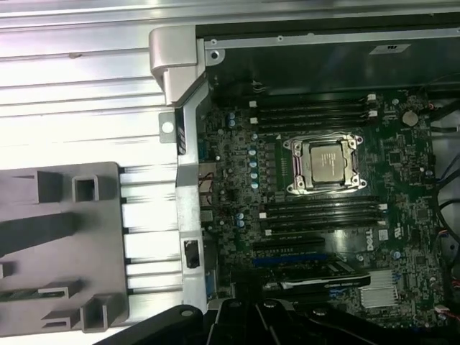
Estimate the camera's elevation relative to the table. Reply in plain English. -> The camera is at 37.1 cm.
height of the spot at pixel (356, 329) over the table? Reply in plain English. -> Its height is 27.5 cm.
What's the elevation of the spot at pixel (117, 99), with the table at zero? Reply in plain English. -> Its height is 0.0 cm.
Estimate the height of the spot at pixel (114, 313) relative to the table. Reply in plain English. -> It's 2.9 cm up.
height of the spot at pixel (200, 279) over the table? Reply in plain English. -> Its height is 16.6 cm.
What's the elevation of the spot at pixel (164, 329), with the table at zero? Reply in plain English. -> It's 27.7 cm up.
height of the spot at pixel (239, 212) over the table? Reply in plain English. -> It's 2.0 cm up.
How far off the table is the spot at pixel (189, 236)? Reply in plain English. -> It's 16.6 cm up.
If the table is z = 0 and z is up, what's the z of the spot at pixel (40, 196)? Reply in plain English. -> Its height is 4.5 cm.
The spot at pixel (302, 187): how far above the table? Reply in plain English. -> It's 1.6 cm up.
